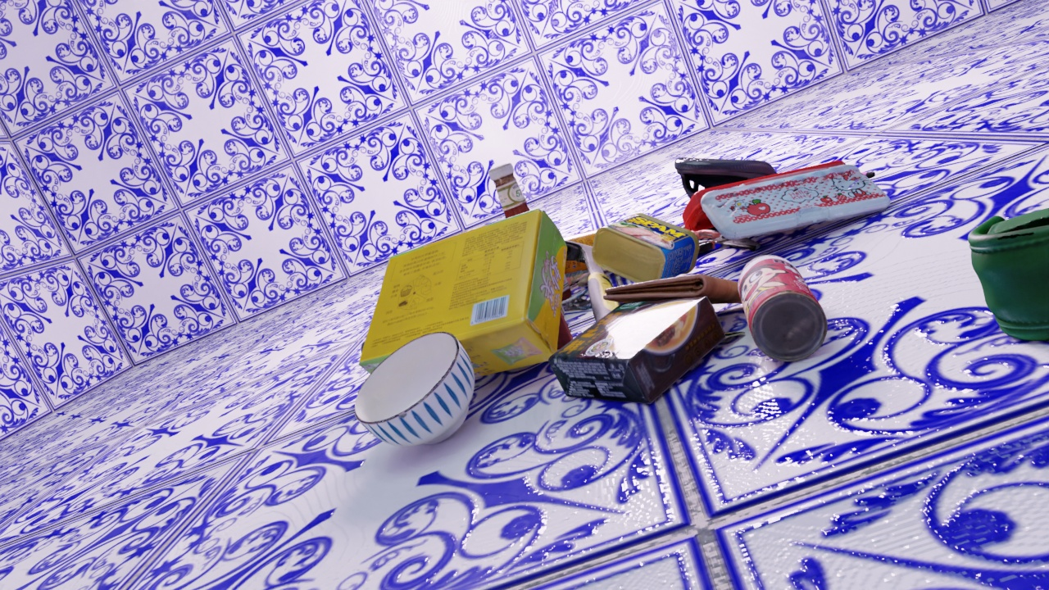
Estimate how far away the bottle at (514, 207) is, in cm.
102.1
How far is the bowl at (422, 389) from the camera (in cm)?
70.3
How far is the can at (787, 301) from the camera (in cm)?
60.3
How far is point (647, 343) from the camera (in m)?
0.627
